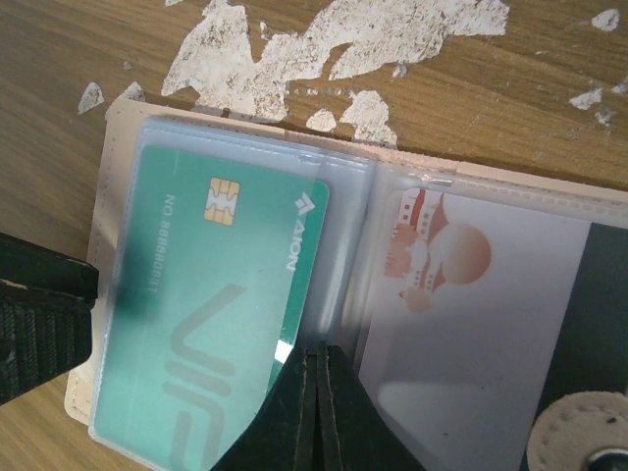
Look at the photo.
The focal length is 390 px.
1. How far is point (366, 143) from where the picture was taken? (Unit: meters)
0.095
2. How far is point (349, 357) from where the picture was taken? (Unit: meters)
0.092
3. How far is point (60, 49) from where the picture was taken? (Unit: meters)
0.133
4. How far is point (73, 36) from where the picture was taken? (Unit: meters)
0.131
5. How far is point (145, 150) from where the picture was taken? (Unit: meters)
0.103
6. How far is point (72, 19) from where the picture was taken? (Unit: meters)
0.131
